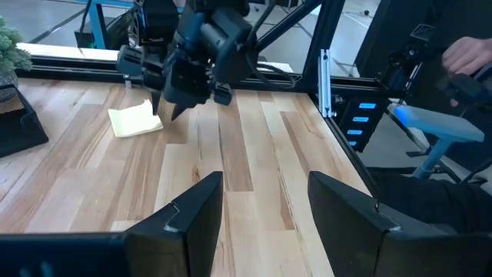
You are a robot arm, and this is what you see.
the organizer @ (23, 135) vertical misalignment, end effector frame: 0.07 m down
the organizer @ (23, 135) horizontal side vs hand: left
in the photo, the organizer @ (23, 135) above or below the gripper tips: above
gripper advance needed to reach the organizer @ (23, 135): 0.26 m
